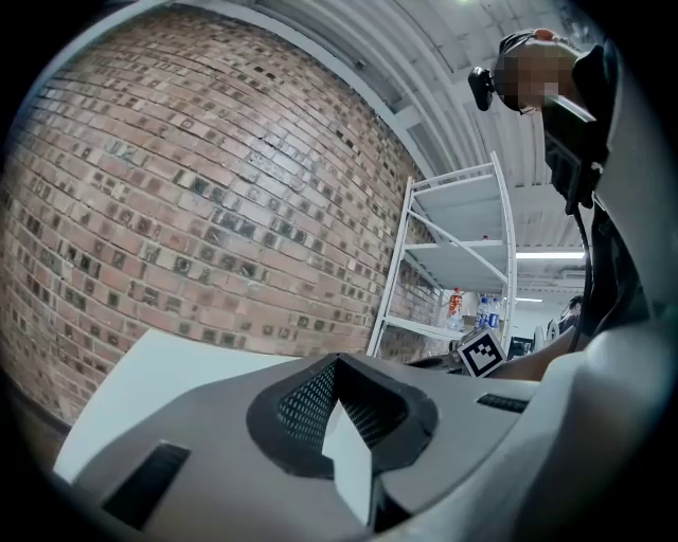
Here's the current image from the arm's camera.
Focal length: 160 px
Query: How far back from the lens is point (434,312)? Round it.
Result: Approx. 147 centimetres
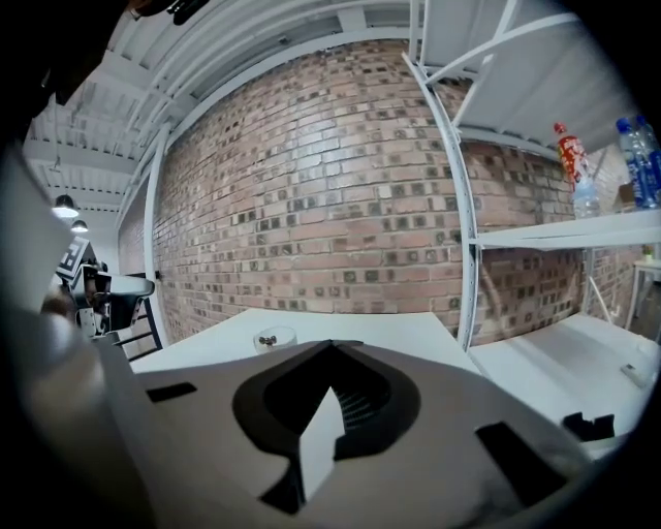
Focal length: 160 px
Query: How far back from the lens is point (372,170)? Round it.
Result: Approx. 53 centimetres
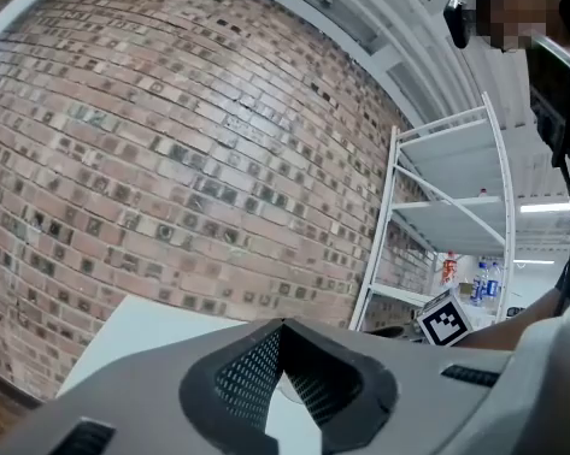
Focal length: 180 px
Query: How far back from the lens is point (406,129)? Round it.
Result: Approx. 116 centimetres
